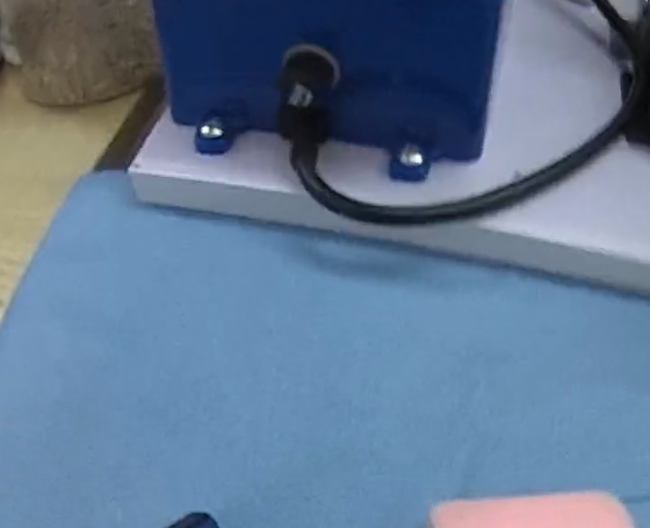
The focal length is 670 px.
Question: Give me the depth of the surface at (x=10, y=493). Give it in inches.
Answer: Approx. 6.4in

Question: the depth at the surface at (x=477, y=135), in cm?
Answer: Approx. 19.1cm

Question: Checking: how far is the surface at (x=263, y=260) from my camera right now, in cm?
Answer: Approx. 20.0cm

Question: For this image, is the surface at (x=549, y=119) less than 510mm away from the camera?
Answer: Yes

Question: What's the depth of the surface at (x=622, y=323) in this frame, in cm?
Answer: Approx. 18.0cm

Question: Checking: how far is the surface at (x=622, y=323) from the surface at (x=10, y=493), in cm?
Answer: Approx. 18.0cm

